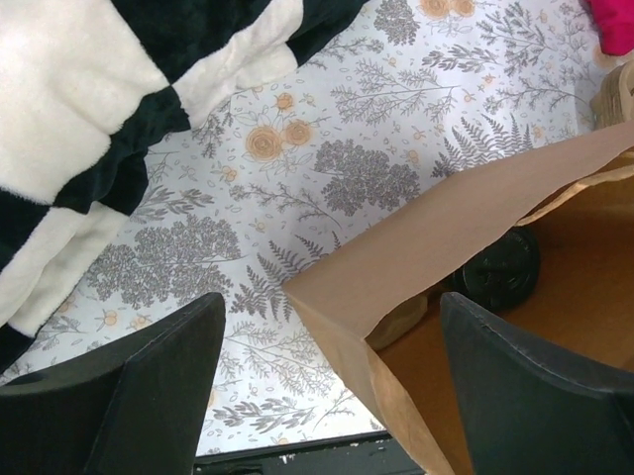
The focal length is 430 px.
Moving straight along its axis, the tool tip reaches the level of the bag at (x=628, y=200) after 150 mm.
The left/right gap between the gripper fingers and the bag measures 221 mm to the right.
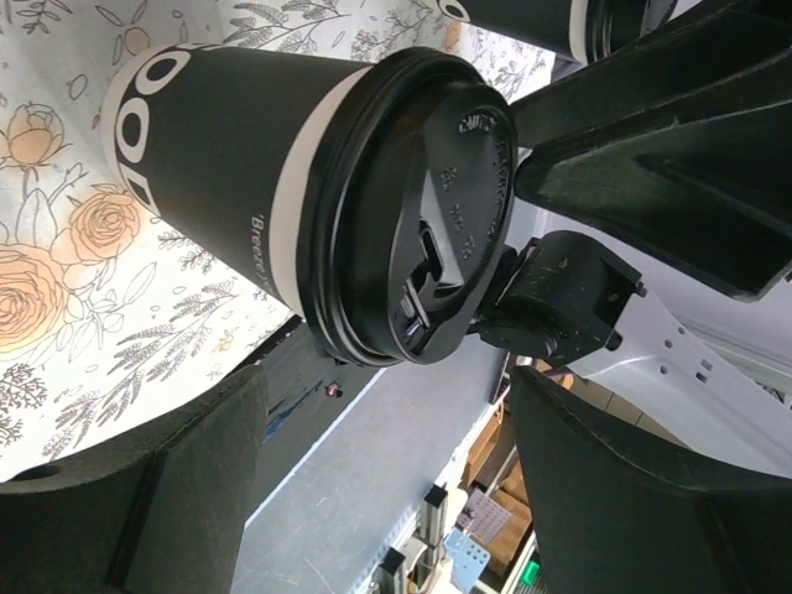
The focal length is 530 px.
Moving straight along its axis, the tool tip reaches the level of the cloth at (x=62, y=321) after 39 mm.
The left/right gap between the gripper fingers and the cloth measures 123 mm to the left.
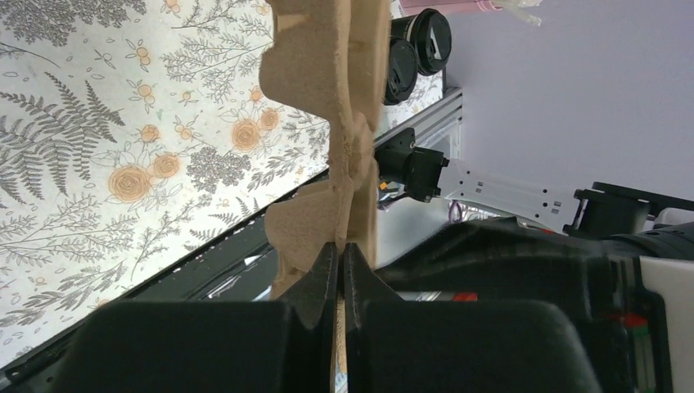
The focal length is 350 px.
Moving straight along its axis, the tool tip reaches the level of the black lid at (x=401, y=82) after 345 mm.
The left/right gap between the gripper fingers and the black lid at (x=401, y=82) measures 73 mm to the right.
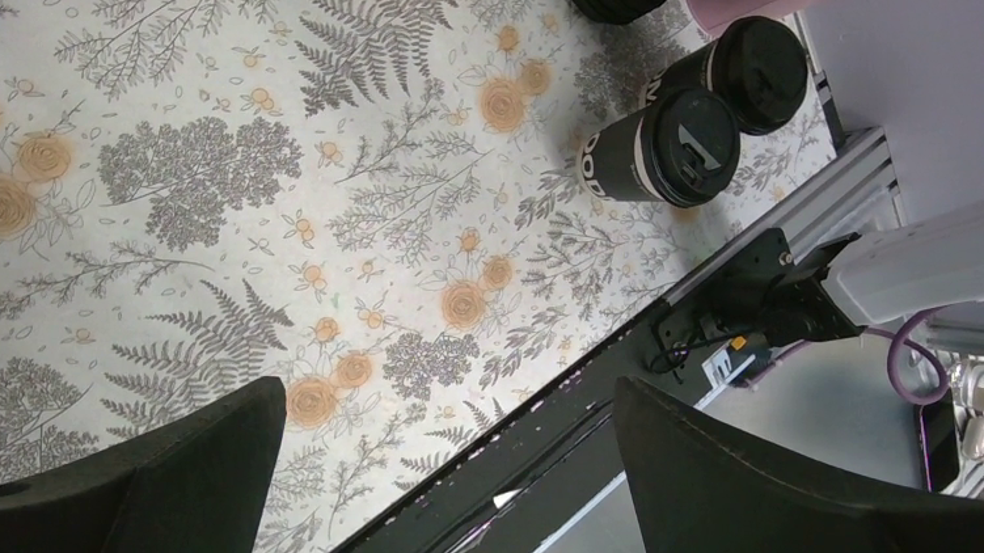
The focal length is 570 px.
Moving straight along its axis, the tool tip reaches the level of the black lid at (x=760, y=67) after 337 mm.
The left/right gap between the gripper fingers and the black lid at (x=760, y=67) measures 233 mm to the right.
